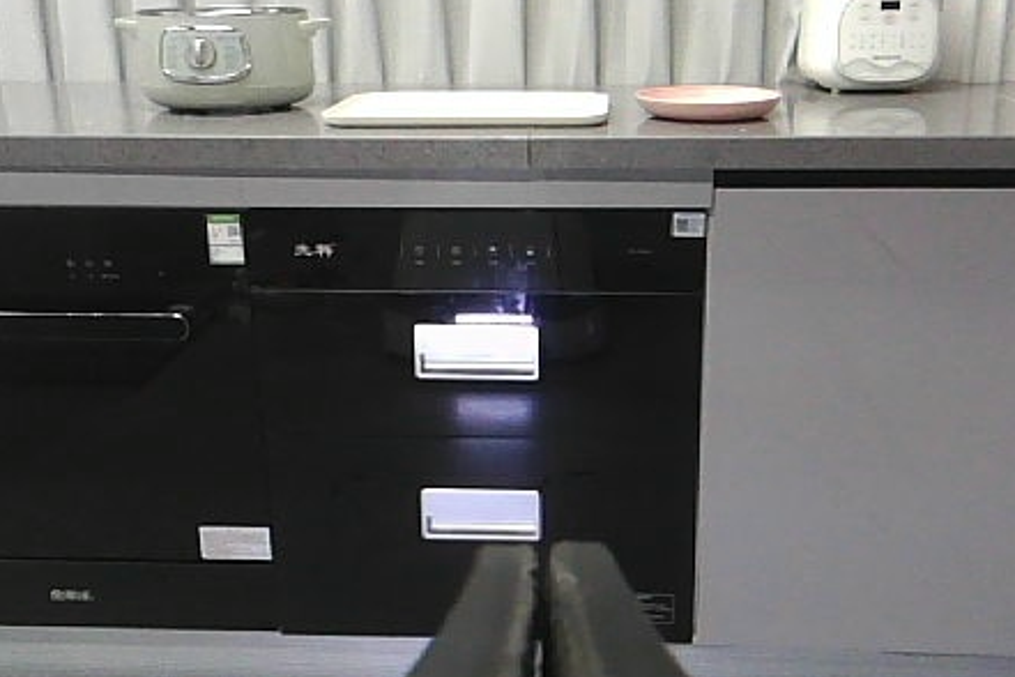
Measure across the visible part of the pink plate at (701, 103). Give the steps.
Physical size ≈ 17.2 cm
Edge pixels: (643, 103), (776, 103)
Size in pixels = 776 − 643 = 133 px
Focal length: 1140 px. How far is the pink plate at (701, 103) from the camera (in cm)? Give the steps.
Distance from the camera = focal length × physical size ÷ size in pixels = 1140 × 17.2 ÷ 133 = 147.4 cm
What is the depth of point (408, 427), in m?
1.53
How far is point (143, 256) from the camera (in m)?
1.47
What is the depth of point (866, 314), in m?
1.44
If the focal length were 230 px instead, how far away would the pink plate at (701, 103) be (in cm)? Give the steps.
Distance from the camera = focal length × physical size ÷ size in pixels = 230 × 17.2 ÷ 133 = 29.7 cm
